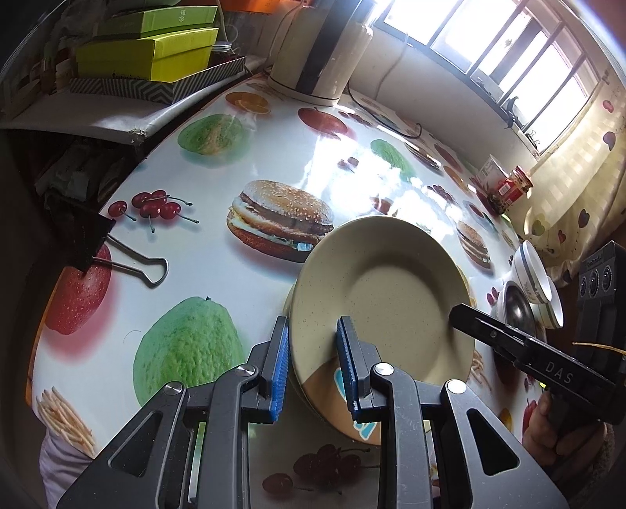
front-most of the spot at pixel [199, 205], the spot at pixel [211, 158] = the spot at pixel [199, 205]
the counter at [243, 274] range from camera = 6.6 in
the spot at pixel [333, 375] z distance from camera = 4.3 in
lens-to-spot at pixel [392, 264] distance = 6.1 in
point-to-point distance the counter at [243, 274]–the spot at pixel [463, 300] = 6.6 in
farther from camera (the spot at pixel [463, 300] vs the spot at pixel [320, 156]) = the spot at pixel [320, 156]
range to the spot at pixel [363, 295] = 5.5 in
